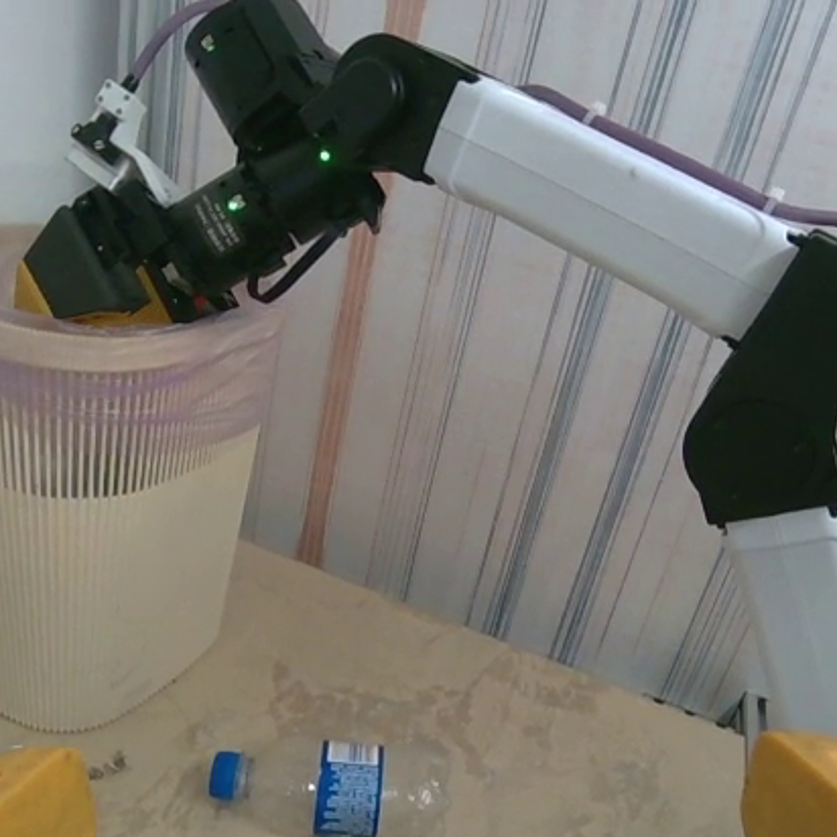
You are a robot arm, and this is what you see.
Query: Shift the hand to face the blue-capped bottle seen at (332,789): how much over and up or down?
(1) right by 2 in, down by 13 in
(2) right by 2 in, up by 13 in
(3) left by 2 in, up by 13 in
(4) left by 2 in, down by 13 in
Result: (4) left by 2 in, down by 13 in
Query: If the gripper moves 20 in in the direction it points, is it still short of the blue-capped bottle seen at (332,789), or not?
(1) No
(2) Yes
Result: (1) No
